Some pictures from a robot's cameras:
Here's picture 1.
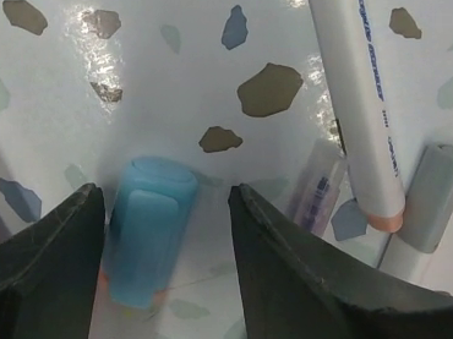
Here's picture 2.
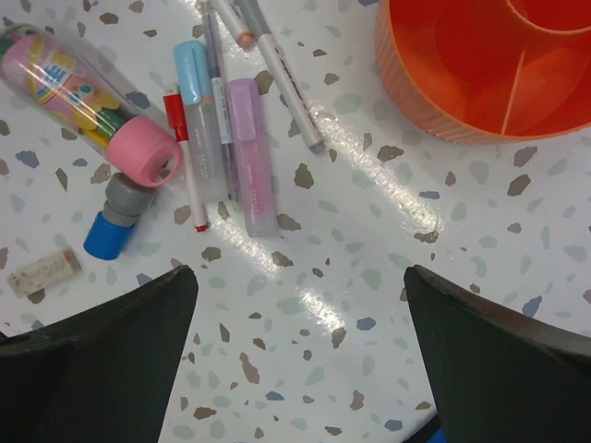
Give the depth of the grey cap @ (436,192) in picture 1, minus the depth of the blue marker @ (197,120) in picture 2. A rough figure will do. -13 cm
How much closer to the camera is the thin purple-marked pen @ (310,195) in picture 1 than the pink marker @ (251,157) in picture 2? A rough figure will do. 12 cm
